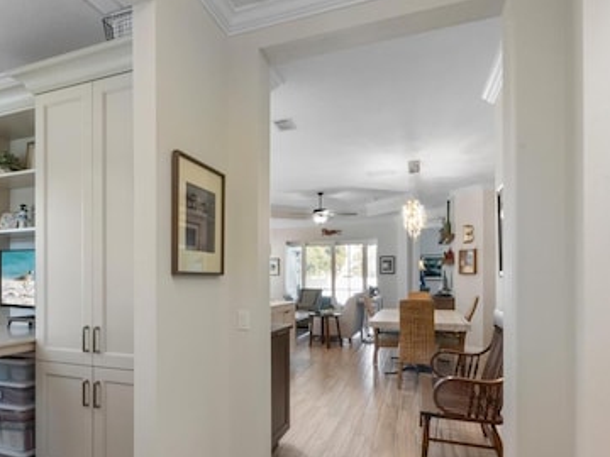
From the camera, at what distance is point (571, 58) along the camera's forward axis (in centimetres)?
214

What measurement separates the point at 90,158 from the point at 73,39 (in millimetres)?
999

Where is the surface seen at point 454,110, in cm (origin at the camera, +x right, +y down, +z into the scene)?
(134, -106, 443)

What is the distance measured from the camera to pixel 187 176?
2.09 m

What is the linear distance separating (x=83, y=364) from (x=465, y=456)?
2686 mm

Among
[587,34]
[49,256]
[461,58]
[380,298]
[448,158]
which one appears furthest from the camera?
[380,298]

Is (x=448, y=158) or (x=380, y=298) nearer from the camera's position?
(x=448, y=158)

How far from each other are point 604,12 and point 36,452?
356 centimetres

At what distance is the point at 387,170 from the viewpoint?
21.5ft

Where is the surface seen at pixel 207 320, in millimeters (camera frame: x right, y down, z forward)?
(-556, 522, 2284)

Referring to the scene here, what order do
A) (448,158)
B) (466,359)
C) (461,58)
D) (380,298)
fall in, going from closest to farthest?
(461,58)
(466,359)
(448,158)
(380,298)

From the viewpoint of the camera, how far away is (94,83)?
2.41 m

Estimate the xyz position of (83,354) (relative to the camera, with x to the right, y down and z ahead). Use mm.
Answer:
(-1286, 730, 2239)

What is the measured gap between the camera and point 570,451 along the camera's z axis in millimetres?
1986

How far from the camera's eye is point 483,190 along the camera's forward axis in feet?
22.6

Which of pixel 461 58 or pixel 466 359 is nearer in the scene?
pixel 461 58

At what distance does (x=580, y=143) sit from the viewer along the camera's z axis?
77.5 inches

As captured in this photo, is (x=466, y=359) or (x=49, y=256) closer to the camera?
(x=49, y=256)

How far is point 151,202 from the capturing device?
1880 mm

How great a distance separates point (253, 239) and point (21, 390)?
1743 mm

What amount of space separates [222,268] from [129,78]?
46.0 inches

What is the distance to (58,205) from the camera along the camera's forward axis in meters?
2.40

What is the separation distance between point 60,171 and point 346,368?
4.70 m
